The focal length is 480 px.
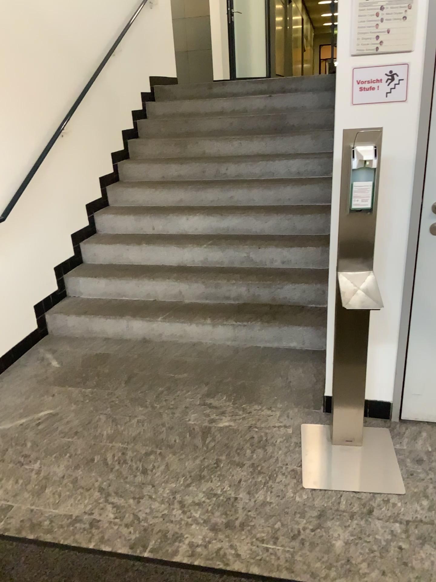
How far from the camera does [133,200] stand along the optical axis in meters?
4.14

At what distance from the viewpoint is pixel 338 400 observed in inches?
89.1

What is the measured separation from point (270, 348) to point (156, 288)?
0.93 metres

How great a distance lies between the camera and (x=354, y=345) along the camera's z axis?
6.74 ft

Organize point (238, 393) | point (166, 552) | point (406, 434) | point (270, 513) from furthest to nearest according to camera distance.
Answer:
point (238, 393) > point (406, 434) > point (270, 513) > point (166, 552)

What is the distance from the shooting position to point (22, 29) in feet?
9.80

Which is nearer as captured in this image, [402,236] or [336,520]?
[336,520]

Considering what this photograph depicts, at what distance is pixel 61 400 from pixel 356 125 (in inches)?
78.6

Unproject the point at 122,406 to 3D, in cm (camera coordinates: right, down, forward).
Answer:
(-49, 64, 252)

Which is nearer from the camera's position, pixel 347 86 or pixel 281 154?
pixel 347 86

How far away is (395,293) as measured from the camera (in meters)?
2.08

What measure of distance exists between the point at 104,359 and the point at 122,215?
143cm

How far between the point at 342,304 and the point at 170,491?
40.5 inches

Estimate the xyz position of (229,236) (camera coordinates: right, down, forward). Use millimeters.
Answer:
(93, -364, 3666)

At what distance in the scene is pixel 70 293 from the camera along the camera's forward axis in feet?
11.4

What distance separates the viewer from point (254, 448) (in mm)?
2174

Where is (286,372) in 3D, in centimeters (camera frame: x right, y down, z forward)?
(39, 50, 274)

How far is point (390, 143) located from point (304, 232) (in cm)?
167

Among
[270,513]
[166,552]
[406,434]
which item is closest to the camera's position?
[166,552]

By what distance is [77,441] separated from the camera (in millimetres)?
2287

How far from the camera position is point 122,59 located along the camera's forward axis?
4578mm

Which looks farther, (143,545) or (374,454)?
(374,454)

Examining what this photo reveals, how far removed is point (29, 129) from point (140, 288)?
4.12 ft
